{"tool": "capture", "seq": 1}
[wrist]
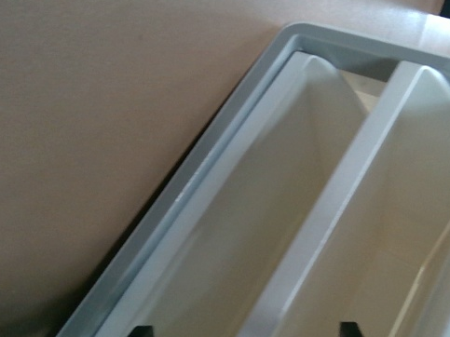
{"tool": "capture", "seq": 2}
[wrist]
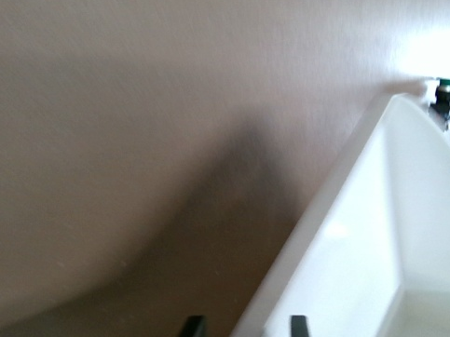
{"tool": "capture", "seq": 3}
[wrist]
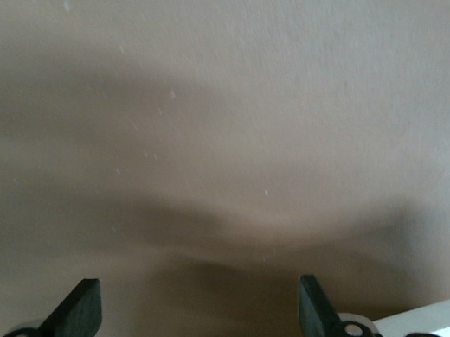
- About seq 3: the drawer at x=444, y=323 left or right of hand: right
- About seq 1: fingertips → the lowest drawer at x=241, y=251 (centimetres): 6.1
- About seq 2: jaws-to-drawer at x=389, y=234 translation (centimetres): right 11.7, up 1.7, forward 16.3
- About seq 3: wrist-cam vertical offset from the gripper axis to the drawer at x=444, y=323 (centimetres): down 1.5
